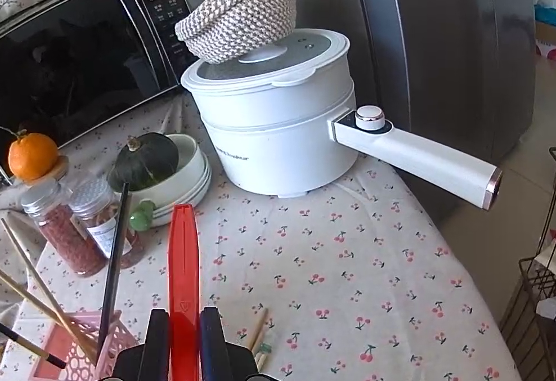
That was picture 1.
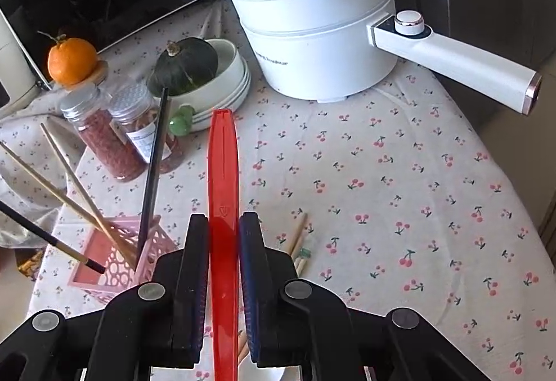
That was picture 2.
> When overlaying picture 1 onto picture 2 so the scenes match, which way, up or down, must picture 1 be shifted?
Up
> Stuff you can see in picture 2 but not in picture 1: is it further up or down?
Down
